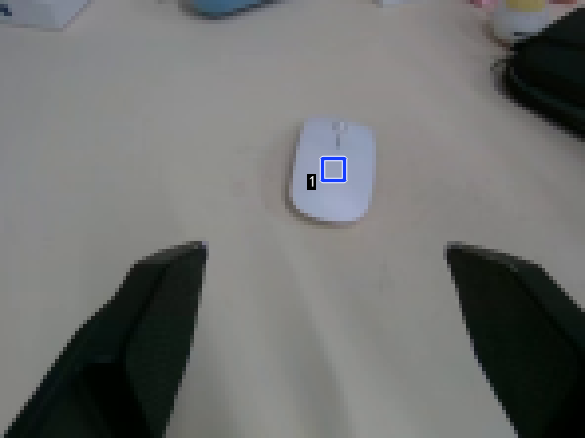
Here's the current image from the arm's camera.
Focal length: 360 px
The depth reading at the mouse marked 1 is 25.6 centimetres.
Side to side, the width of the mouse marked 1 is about 5.6 centimetres.
